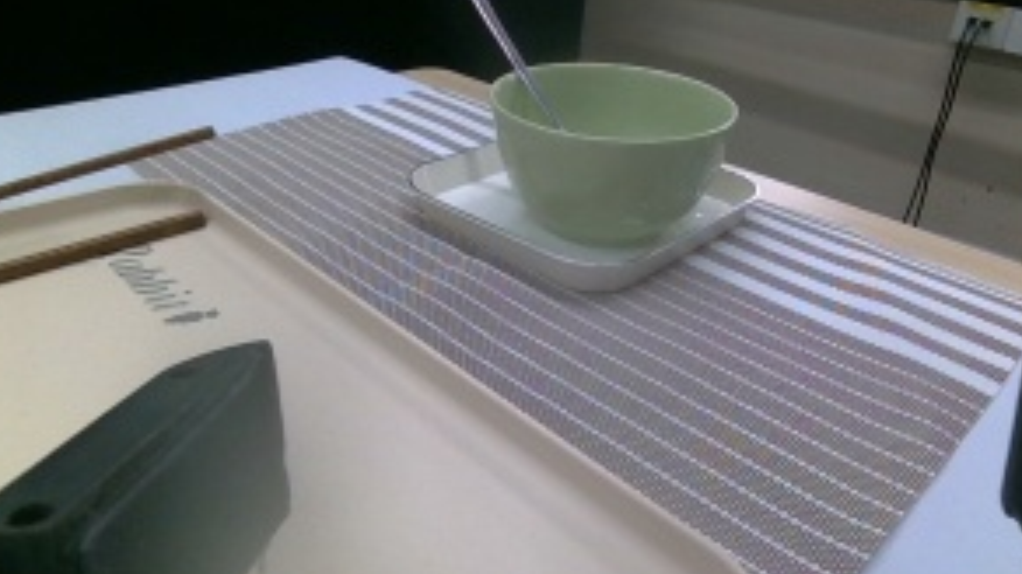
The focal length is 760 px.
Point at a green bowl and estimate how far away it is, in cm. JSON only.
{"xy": [610, 176], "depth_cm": 33.3}
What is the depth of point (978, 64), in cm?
131.5
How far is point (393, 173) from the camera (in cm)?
44.8
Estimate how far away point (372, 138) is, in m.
0.50
